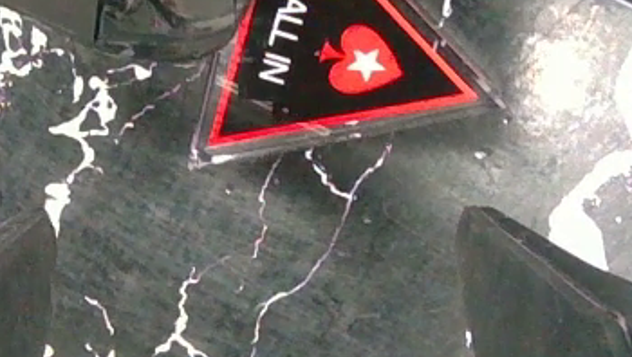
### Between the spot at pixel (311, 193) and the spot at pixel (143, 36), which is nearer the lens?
spot at pixel (143, 36)

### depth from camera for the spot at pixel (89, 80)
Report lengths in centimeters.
17.5

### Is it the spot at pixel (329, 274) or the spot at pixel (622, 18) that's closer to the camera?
spot at pixel (622, 18)

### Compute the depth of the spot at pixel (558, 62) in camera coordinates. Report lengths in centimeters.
16.6

